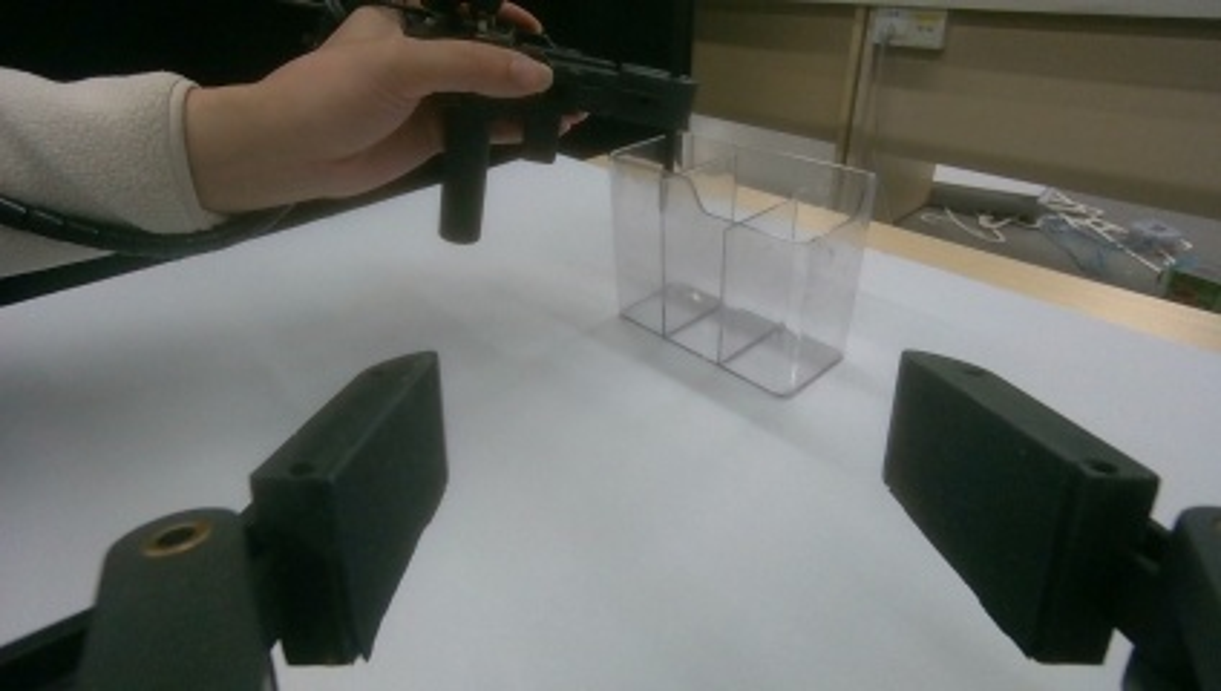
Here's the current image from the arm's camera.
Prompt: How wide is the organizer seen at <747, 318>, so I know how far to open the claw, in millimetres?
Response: Approximately 133mm.

